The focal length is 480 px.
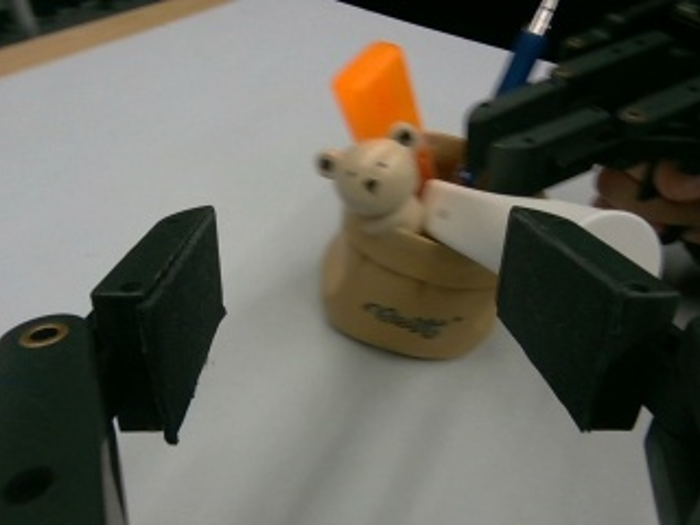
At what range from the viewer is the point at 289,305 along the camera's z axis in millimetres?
238

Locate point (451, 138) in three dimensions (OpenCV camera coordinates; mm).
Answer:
(42, -52, 201)

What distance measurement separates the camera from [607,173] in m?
0.223

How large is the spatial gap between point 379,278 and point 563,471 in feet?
0.355

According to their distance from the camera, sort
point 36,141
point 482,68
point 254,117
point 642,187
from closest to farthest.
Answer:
point 642,187
point 36,141
point 254,117
point 482,68

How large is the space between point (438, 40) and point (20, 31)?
5.092 feet

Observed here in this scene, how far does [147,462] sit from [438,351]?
125 mm

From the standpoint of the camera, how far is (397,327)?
198 millimetres

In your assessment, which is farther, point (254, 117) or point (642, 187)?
point (254, 117)

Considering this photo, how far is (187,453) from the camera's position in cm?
18.0

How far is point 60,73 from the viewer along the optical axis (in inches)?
14.89

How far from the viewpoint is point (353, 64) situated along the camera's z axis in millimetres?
167

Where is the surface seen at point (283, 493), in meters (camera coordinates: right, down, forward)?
(-0.025, 0.086, 0.175)

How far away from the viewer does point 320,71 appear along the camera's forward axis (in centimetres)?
42.9

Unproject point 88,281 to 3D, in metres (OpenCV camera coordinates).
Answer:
(-0.132, 0.009, 0.232)

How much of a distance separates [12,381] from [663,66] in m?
0.229

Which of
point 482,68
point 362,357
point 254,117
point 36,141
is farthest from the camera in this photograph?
point 482,68

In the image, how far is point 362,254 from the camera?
0.186 metres

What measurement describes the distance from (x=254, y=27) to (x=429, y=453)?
45.7 centimetres

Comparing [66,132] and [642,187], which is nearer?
[642,187]

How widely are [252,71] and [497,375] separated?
13.17 inches

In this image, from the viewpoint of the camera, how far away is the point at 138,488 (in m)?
0.168
